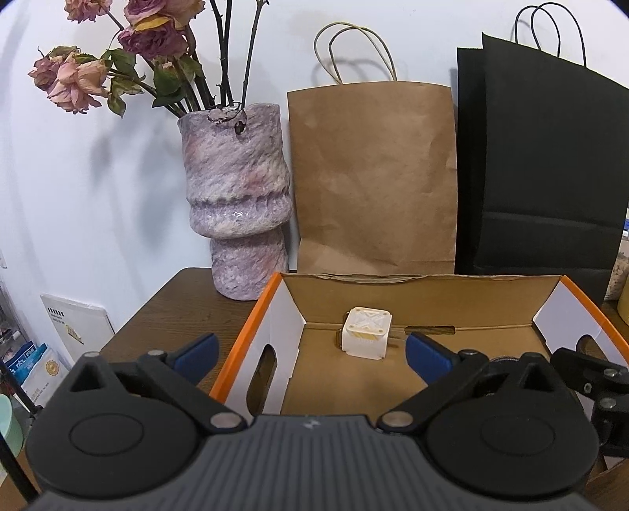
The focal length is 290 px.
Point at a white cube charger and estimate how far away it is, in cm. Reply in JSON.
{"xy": [365, 329], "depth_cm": 26.1}
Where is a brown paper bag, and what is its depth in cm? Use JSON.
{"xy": [374, 149], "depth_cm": 31.3}
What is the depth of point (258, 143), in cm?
29.0
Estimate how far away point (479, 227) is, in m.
0.281
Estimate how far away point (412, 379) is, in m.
0.240
